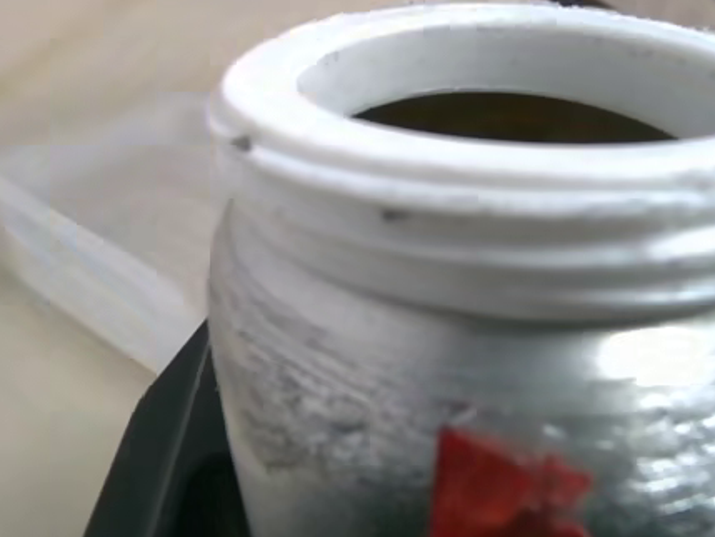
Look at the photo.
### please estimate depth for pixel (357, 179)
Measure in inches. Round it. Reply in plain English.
Relative to the camera, pixel (357, 179) sits at a depth of 2 inches.

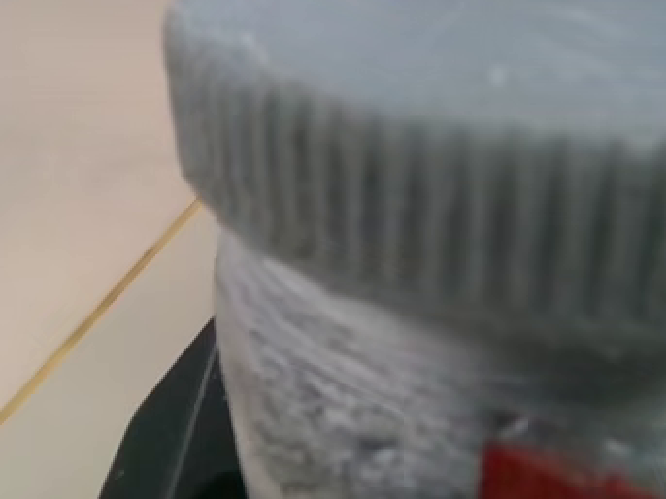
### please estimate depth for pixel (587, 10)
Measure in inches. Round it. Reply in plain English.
Relative to the camera, pixel (587, 10) sits at a depth of 3 inches.

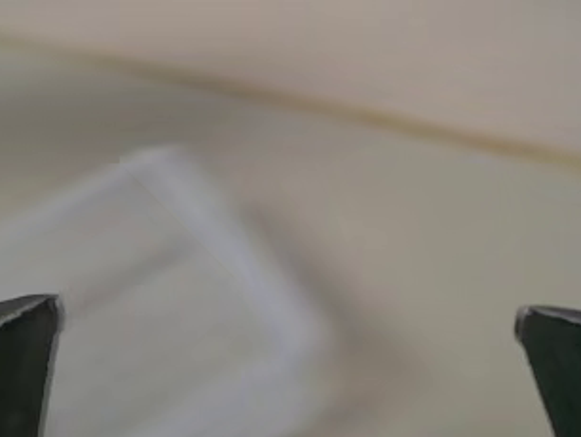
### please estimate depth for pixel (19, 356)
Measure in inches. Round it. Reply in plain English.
Relative to the camera, pixel (19, 356) sits at a depth of 3 inches.

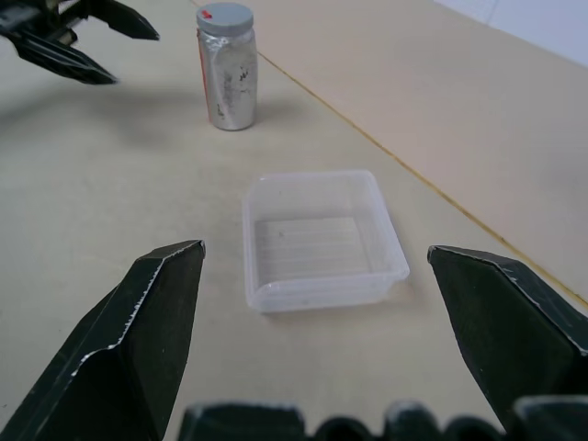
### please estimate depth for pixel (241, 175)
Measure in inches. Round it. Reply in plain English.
Relative to the camera, pixel (241, 175) sits at a depth of 13 inches.

